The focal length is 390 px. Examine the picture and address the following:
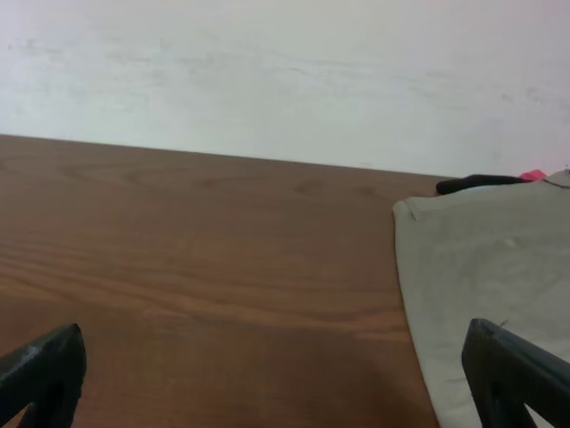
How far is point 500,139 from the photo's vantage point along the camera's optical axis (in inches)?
22.18

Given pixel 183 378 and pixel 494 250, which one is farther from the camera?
pixel 494 250

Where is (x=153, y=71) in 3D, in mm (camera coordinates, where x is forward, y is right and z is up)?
(537, -187, 201)

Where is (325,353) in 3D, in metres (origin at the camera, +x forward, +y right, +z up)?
(0.300, 0.031, -0.108)

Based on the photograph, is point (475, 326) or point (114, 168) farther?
point (114, 168)

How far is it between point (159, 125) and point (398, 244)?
38.7 cm

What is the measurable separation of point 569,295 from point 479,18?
343 mm

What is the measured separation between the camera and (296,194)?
20.31 inches

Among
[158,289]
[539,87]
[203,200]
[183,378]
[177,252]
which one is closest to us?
[183,378]

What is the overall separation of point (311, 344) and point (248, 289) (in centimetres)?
8.0

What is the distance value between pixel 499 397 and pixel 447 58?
0.519 meters

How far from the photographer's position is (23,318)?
0.996 feet

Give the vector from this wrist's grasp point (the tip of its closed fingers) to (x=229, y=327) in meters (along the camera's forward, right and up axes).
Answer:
(0.220, -0.042, -0.059)

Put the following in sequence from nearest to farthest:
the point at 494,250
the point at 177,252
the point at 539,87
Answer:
the point at 177,252 < the point at 494,250 < the point at 539,87

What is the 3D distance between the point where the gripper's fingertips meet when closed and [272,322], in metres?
0.235

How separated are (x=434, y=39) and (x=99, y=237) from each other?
47.2 cm

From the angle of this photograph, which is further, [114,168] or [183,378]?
[114,168]

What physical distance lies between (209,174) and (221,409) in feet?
1.154

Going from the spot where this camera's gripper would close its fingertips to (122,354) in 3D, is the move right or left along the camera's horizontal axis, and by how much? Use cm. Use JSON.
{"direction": "left", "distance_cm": 11.8}

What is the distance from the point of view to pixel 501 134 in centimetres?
56.0

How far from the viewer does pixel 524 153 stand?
0.572 meters

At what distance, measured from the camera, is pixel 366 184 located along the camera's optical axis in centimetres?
55.2

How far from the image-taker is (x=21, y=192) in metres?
0.468

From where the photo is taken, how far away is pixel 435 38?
0.498 metres

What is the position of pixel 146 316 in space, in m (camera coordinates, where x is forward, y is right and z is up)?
(0.317, -0.116, -0.086)

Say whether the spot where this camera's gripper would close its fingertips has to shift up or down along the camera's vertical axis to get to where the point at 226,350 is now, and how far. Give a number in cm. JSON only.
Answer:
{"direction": "down", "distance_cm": 7.0}

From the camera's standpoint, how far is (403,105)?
0.542m
